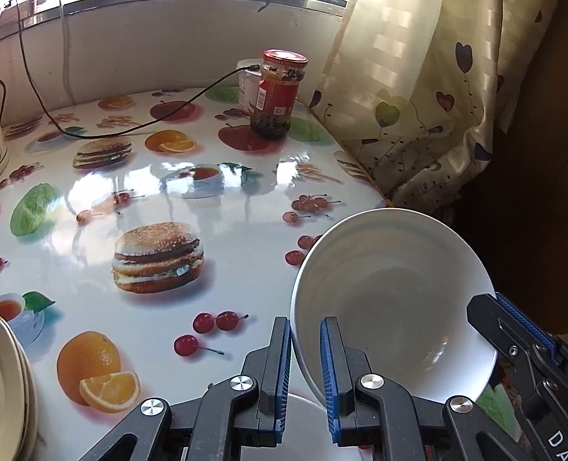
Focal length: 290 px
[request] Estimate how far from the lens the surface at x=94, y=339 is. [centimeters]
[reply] I'd estimate 19.7 cm.
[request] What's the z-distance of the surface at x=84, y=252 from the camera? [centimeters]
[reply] That's 24.8 cm.
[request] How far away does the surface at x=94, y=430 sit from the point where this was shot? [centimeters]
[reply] Around 14.7 cm.
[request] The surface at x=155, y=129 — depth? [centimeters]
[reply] Roughly 41.4 cm.
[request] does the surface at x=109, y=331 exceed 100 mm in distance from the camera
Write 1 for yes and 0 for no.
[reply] 1
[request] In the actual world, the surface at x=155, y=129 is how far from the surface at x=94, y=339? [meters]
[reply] That's roughly 0.336 m.
